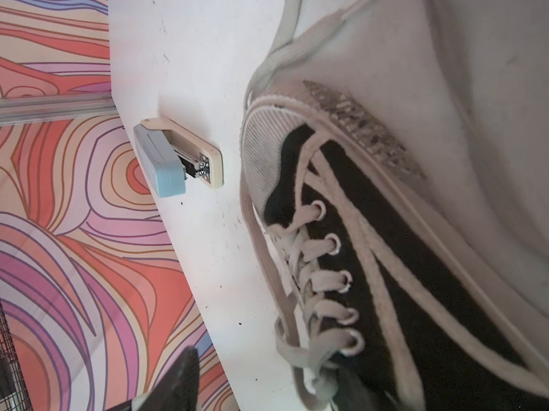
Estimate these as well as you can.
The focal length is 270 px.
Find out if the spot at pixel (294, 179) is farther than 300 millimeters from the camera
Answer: no
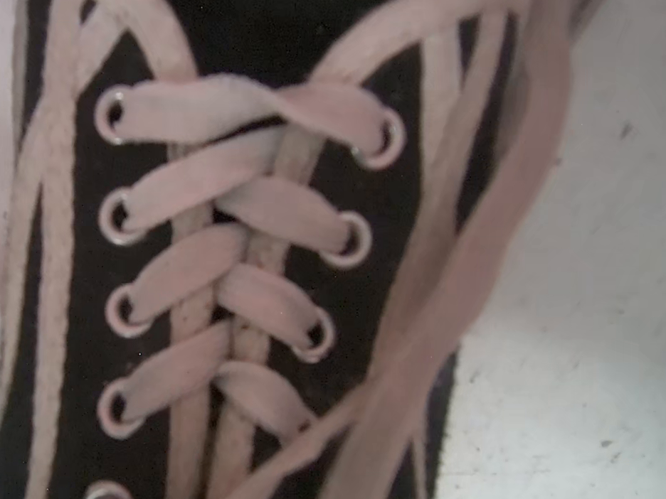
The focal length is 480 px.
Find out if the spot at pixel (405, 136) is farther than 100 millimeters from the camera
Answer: no
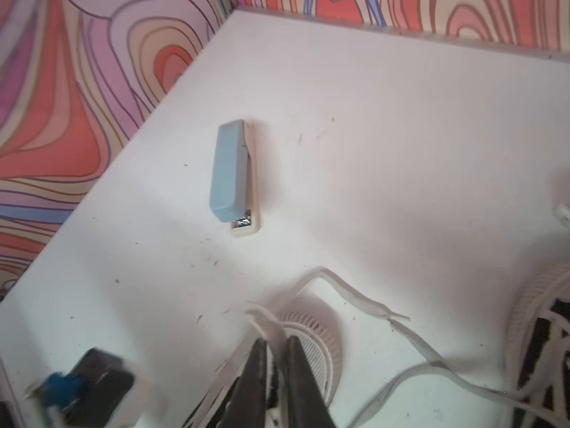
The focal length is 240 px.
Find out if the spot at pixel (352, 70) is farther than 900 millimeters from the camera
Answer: no
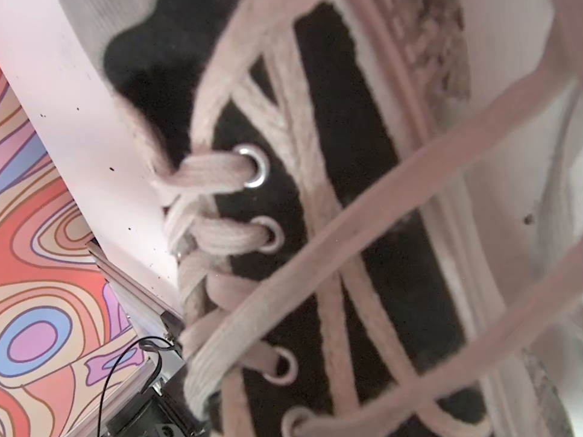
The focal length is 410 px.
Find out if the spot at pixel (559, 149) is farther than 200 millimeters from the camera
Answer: no
